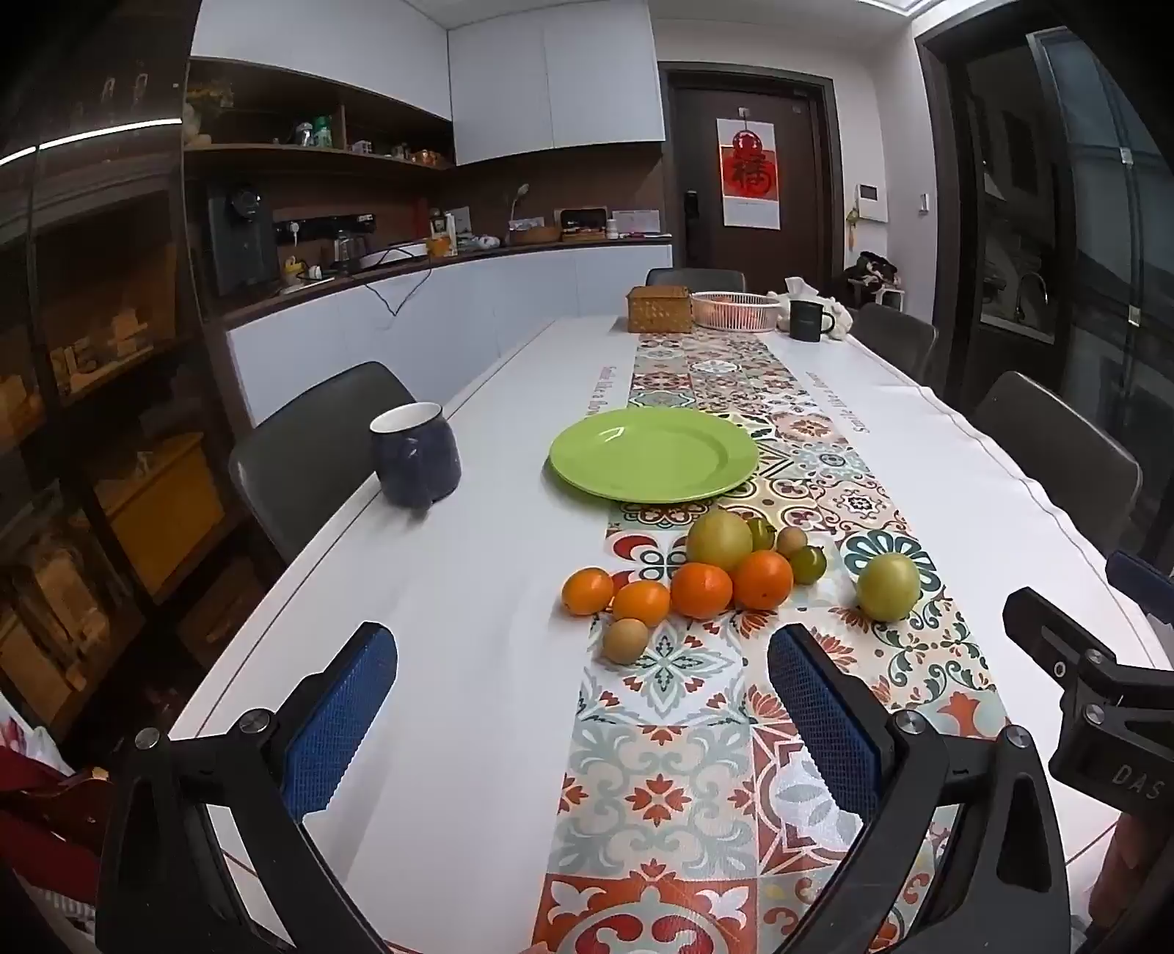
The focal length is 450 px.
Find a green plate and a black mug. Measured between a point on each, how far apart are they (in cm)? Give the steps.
Green plate: pixel (633, 455), depth ≈ 48.8 cm
Black mug: pixel (413, 445), depth ≈ 40.3 cm
Offset in the image plane ≈ 21.5 cm
Depth offset = 48.8 - 40.3 = 8.5 cm
Total distance = √(offset in the image plane² + depth offset²) = √(21.5² + 8.5²) = 23.1 cm
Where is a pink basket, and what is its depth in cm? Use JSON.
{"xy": [715, 310], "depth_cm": 105.0}
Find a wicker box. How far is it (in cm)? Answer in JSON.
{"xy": [654, 306], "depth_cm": 101.9}
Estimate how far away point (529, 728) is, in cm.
23.1
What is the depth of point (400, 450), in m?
0.40
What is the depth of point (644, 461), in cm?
47.6
